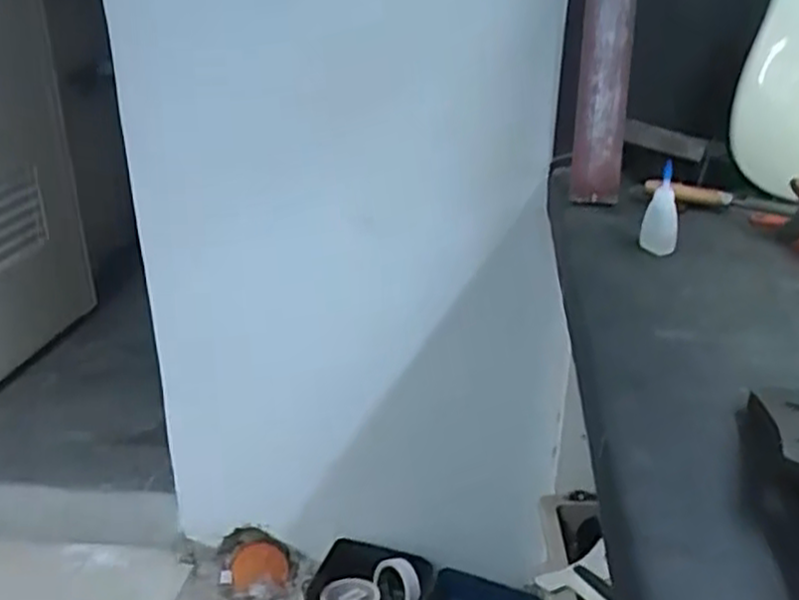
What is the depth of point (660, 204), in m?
0.71
